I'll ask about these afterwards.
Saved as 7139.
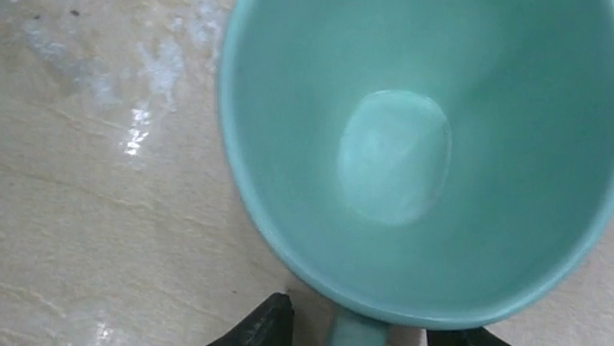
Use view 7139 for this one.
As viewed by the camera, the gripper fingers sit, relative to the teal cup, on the left.
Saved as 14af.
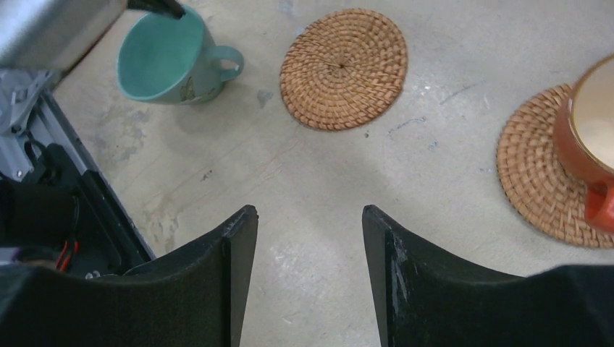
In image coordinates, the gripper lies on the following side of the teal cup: right.
